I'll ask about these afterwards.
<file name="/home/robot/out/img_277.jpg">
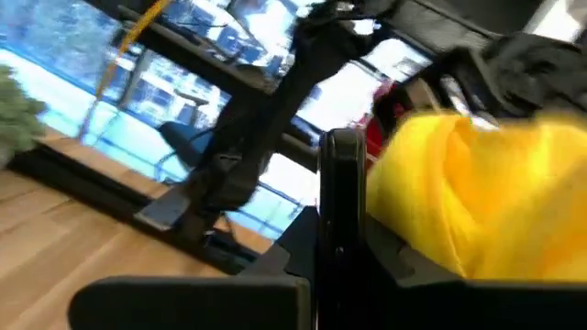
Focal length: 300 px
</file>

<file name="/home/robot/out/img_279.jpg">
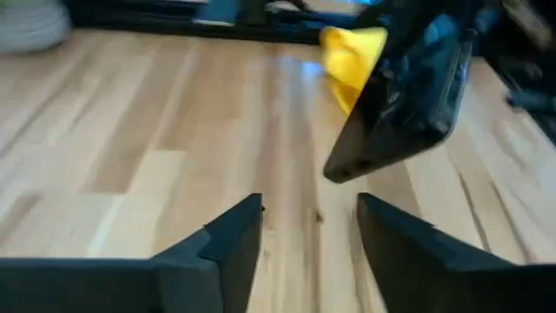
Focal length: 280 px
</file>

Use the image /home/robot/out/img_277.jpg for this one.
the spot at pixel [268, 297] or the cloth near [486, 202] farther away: the cloth near [486, 202]
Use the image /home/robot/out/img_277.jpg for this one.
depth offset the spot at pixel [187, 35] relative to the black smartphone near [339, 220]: 76.2 cm
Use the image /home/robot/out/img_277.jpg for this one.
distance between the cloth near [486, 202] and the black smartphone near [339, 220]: 4.4 cm
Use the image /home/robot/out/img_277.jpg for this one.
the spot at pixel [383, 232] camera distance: 8.1 cm
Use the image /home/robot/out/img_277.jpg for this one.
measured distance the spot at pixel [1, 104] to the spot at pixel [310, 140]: 62.4 cm
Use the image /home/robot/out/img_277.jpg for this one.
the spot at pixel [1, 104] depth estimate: 36.1 cm
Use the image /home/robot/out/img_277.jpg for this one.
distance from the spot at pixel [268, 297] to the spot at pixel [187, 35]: 94.2 cm
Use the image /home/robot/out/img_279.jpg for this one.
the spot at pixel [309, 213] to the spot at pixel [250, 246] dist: 18.5 cm
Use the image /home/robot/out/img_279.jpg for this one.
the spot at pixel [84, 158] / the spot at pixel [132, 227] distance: 10.1 cm
